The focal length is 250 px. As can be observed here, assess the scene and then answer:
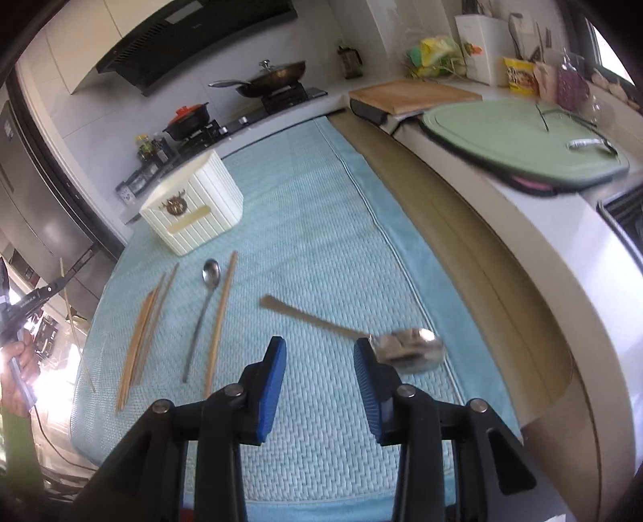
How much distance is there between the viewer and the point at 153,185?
830 millimetres

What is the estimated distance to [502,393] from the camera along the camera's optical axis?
5.49 inches

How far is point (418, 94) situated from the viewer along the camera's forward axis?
15.00 inches

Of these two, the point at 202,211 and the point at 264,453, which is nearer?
the point at 264,453

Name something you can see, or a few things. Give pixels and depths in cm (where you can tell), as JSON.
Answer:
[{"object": "wooden cutting board", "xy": [413, 94], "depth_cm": 38.6}, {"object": "steel spoon", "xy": [410, 345]}, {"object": "long spoon", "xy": [211, 273], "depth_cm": 32.9}, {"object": "box", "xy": [193, 209], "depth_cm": 37.1}, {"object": "green board", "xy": [518, 140]}]

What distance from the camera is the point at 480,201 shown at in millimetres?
218

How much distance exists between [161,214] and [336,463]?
0.433 metres

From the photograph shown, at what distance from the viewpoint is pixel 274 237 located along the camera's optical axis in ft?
1.172

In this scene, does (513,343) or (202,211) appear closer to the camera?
(513,343)

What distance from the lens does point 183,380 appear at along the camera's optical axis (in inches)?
9.89

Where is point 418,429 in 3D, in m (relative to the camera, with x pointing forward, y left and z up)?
(0.058, -0.029, -0.044)

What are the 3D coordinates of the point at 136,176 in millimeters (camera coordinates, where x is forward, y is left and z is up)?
(843, 836, 470)

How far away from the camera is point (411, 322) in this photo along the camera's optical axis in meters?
0.209

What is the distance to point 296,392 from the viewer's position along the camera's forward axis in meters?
0.203

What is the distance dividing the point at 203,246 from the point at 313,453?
387 millimetres

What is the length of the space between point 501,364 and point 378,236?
0.197m

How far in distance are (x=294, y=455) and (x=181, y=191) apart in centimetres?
39.4

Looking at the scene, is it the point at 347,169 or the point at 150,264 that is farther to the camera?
the point at 150,264
